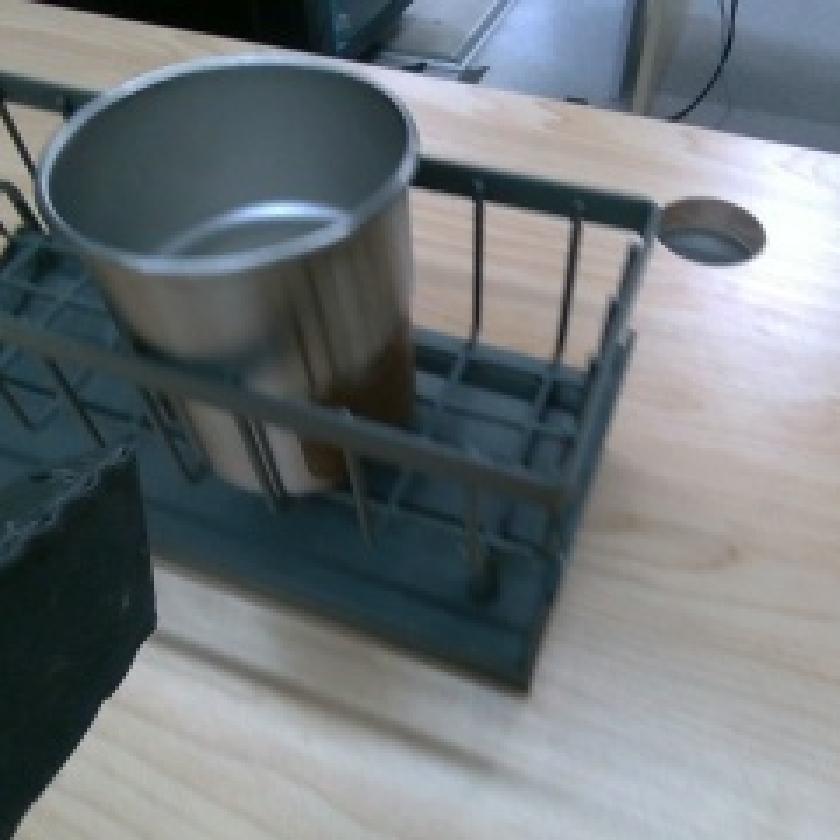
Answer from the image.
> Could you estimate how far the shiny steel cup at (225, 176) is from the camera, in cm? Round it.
approximately 20 centimetres
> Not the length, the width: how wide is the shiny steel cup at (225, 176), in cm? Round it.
approximately 7 centimetres
